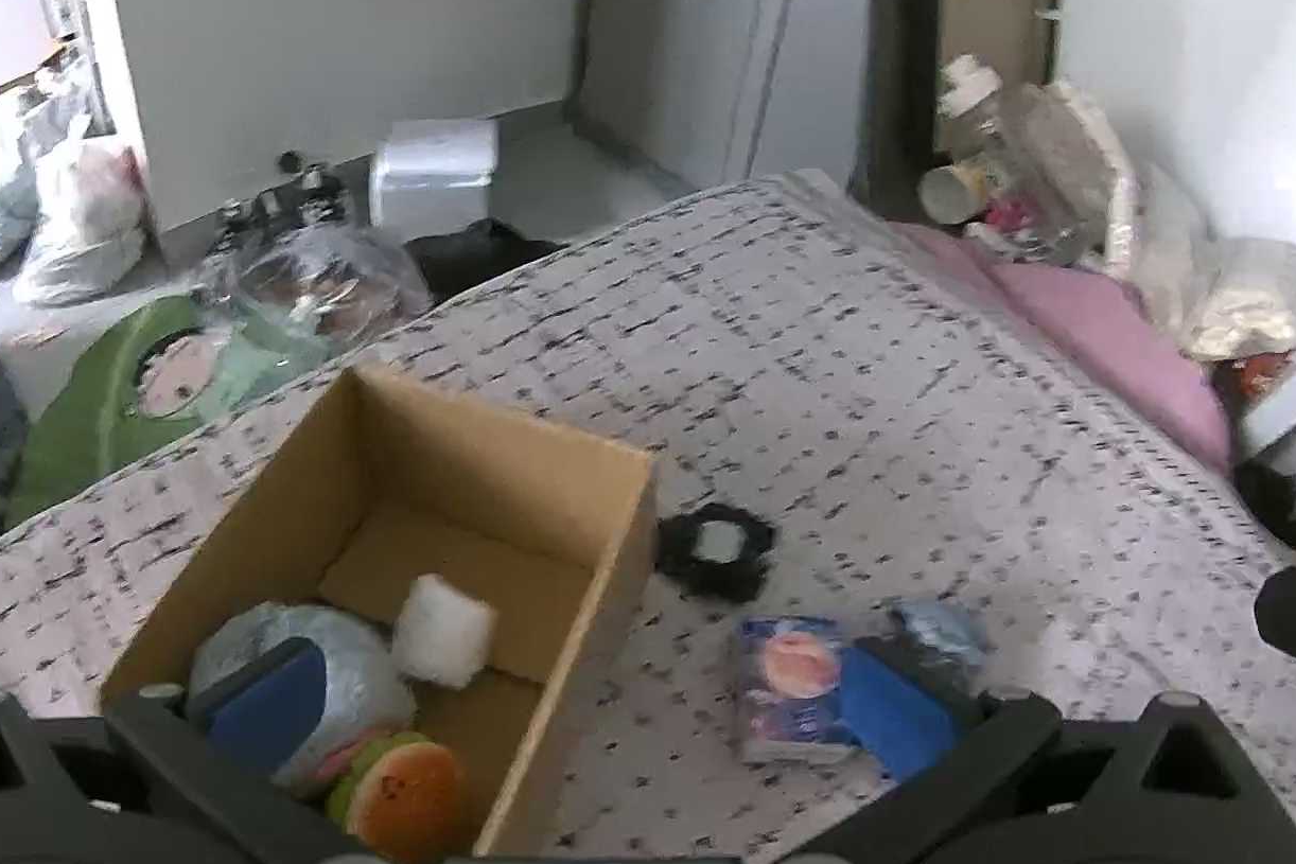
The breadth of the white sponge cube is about 2 inches.
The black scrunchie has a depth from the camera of 15 inches.
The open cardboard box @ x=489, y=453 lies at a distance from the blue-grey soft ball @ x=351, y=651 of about 4 inches.
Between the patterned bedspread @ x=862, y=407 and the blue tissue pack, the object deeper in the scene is the patterned bedspread.
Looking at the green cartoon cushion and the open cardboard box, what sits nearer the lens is the open cardboard box.
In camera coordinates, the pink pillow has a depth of 22 inches.
